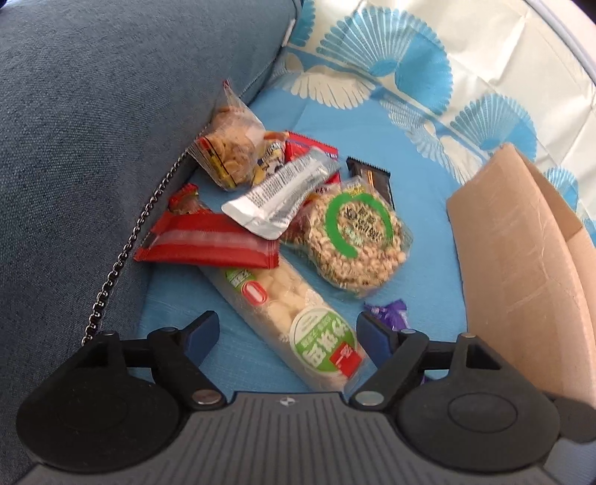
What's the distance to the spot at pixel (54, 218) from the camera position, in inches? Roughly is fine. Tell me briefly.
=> The depth of the spot at pixel (54, 218) is 3 in.
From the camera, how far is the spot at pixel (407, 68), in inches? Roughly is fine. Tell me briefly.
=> Measured from the camera, the spot at pixel (407, 68) is 16 in away.
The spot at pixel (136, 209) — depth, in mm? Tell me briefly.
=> The range from the camera to the spot at pixel (136, 209) is 135 mm.
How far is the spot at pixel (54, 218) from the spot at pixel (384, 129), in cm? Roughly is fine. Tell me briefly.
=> The spot at pixel (54, 218) and the spot at pixel (384, 129) are 44 cm apart.
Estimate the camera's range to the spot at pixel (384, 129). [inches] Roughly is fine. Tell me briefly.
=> The camera is separated from the spot at pixel (384, 129) by 16 in.
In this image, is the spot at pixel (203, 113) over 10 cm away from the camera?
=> yes
